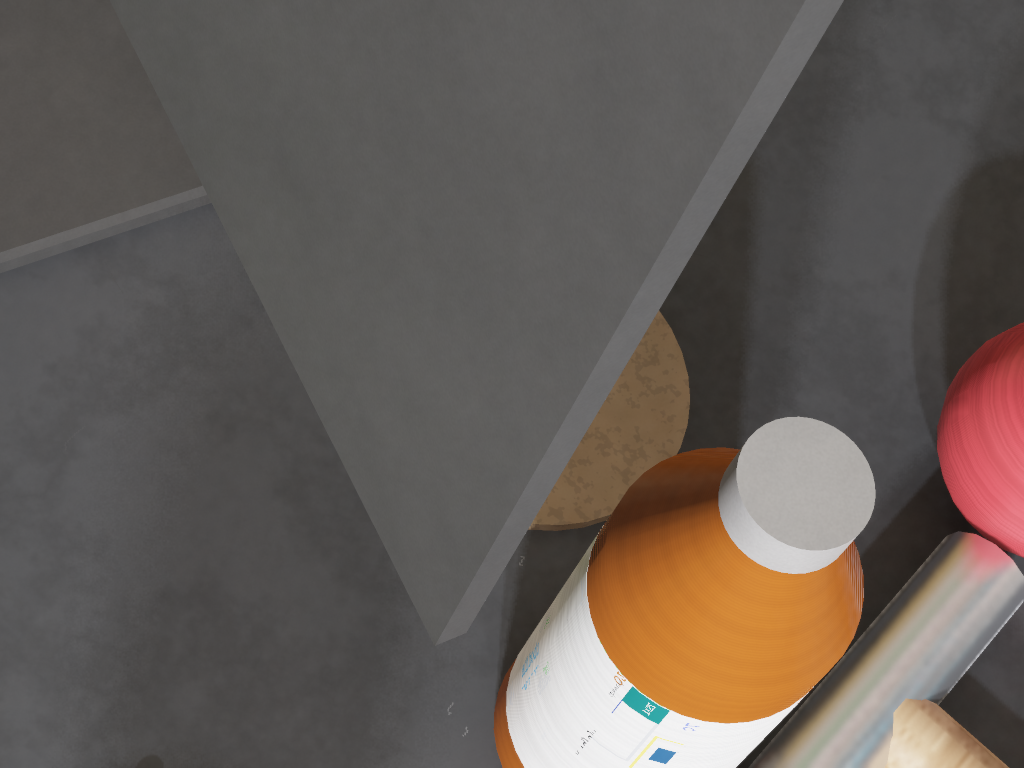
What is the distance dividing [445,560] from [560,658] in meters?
0.07

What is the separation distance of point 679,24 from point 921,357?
38.2 cm

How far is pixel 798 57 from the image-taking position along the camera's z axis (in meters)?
0.39

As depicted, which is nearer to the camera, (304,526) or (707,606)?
(707,606)

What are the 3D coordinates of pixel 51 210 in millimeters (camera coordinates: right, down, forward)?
(-122, -46, 721)

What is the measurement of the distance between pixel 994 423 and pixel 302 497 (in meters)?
0.18

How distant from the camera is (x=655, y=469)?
607mm

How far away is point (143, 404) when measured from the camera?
713 millimetres

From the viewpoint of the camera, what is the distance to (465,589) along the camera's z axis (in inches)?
22.41

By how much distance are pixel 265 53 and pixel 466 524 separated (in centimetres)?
10.7

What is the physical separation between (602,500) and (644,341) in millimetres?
51

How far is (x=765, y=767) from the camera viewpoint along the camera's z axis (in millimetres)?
685

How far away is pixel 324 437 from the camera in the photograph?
2.365 ft

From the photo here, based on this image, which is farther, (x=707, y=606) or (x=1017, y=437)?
(x=1017, y=437)

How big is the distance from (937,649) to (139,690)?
0.673ft

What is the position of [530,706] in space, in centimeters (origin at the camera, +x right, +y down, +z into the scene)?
(0.4, 7.8, 66.1)

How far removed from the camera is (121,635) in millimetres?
685

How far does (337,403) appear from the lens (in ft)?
1.98

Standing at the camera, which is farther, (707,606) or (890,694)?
(890,694)

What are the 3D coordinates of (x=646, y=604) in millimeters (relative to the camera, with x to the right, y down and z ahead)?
(29, 48, 586)

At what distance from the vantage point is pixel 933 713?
2.294 feet
